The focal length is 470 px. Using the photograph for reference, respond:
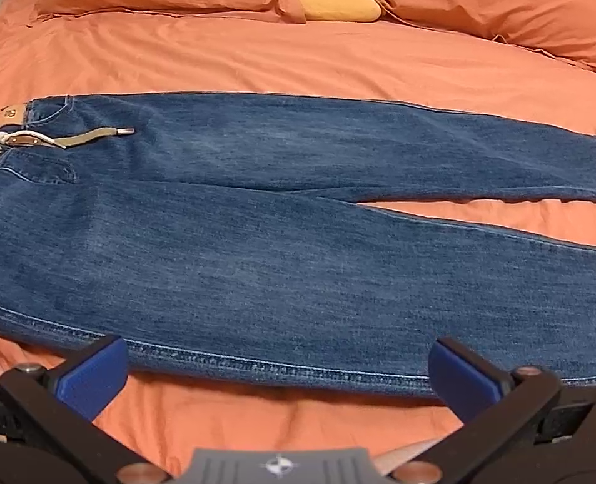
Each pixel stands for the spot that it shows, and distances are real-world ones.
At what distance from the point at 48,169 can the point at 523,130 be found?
2.200 ft

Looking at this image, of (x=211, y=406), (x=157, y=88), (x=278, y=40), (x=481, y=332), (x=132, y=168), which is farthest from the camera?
(x=278, y=40)

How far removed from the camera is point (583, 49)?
0.899 m

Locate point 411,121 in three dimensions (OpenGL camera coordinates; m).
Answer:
(0.165, 0.173, -0.646)

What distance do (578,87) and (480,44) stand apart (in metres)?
0.234

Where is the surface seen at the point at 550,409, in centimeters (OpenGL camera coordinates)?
(5.0, -3.3, -7.8)

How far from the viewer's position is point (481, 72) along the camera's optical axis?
79.0cm

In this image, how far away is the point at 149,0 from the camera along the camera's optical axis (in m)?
0.944

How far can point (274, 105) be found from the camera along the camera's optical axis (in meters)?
0.661

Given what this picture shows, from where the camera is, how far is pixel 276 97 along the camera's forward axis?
67.4 centimetres

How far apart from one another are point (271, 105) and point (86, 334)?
0.433m

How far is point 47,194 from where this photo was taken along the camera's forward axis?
1.507ft

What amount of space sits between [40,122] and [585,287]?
2.322 ft

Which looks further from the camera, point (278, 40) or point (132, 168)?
point (278, 40)

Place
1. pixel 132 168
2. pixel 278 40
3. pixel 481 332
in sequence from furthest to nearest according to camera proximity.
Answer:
pixel 278 40 → pixel 132 168 → pixel 481 332

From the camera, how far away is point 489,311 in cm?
40.8

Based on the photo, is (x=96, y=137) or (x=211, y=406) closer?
(x=211, y=406)

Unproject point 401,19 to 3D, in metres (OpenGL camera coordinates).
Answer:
(0.237, 0.503, -0.956)

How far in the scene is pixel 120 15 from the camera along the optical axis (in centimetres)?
96.0

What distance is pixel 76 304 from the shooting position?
37.6cm

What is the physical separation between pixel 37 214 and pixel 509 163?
1.925 feet

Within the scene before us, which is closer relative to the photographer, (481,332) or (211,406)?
(211,406)

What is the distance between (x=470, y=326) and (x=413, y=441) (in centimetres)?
12.3
